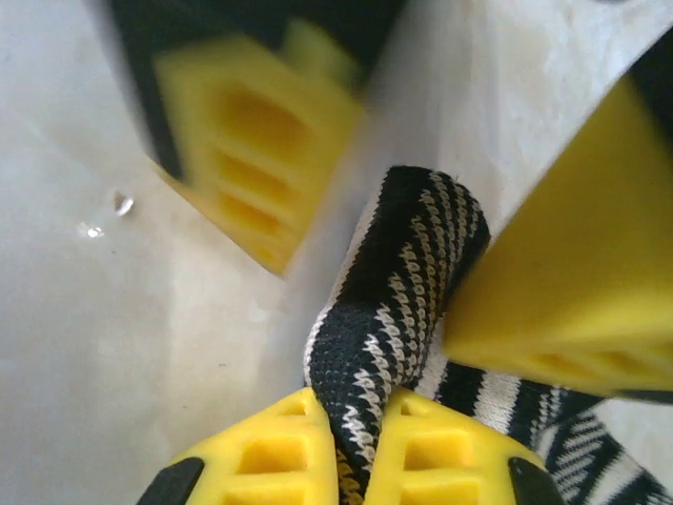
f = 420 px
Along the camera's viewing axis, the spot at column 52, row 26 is 7.9 centimeters out.
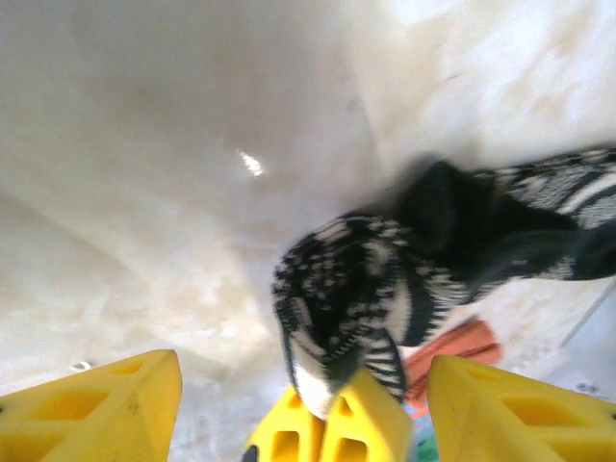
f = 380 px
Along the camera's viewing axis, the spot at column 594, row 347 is 45.6 centimeters out.
